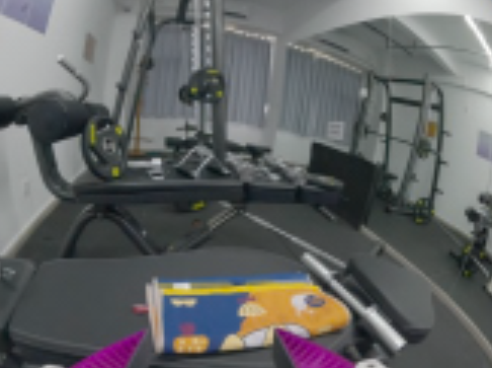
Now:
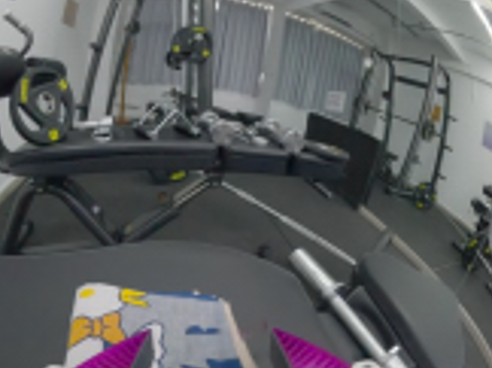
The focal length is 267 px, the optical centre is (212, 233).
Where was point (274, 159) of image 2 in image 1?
[285, 191]
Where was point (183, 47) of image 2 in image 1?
[200, 88]
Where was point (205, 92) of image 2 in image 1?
[220, 130]
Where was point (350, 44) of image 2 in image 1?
[348, 68]
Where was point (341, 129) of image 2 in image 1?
[342, 156]
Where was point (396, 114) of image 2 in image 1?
[393, 135]
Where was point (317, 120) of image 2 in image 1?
[319, 149]
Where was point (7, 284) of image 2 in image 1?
[123, 274]
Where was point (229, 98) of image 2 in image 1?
[237, 130]
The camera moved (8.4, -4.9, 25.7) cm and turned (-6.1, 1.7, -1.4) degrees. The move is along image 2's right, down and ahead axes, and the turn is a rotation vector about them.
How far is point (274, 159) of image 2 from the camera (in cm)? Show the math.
Match in image 1: (285, 191)
Lens distortion: small
Corrected for the turn = (285, 191) rotated by (6.1, -1.7, 1.4) degrees = (279, 163)
Disparity in x = 279 − 274 = 5 px, too small to triangulate
Depth by eye ≈ 81.0 cm
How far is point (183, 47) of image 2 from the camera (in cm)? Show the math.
Match in image 1: (200, 88)
Lens distortion: too large to triangulate
Depth by eye ≈ 162.8 cm
